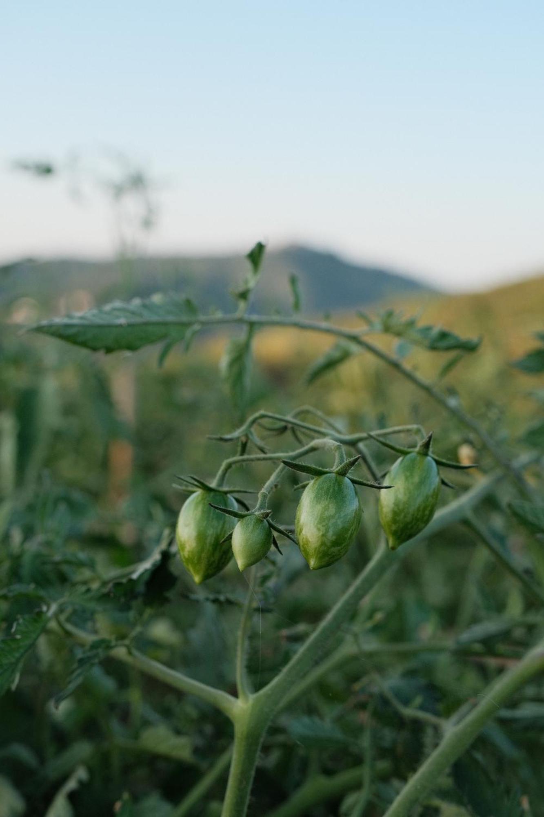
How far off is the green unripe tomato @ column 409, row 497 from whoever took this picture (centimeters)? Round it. 47
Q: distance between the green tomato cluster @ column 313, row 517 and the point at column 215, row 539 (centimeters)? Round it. 5
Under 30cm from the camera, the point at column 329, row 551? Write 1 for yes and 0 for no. 0
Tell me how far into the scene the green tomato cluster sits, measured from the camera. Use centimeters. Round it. 45
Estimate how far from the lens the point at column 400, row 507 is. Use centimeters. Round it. 47
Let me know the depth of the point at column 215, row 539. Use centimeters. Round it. 48
